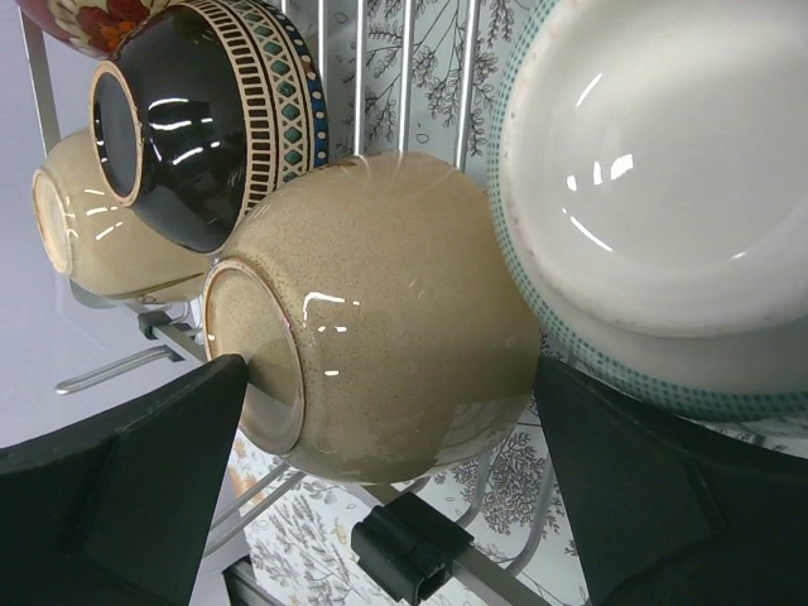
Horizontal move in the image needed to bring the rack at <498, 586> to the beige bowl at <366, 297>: left.
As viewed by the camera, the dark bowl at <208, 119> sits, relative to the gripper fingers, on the left.
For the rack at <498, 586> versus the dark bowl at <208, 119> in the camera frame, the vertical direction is down.
